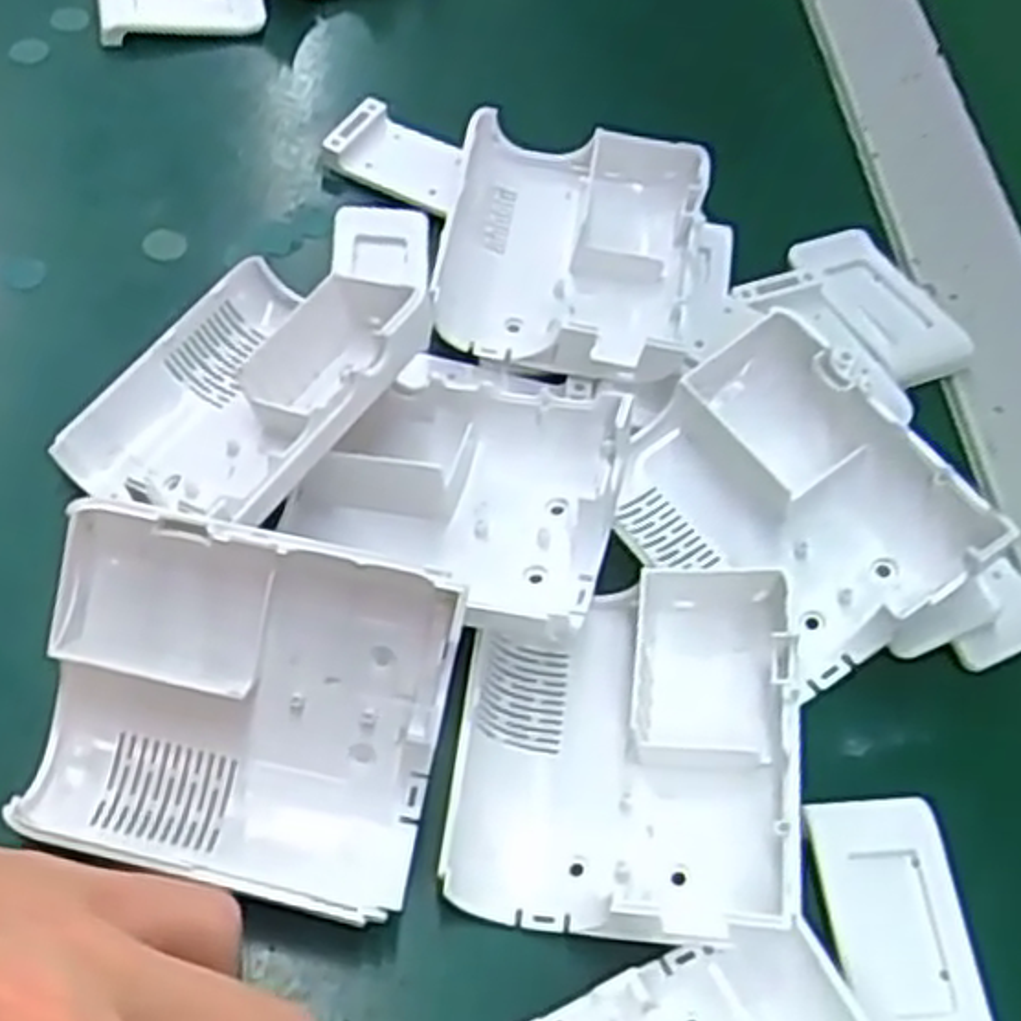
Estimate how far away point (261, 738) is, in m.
0.230
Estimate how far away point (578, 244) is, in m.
0.325
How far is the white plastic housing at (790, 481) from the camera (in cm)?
29.0
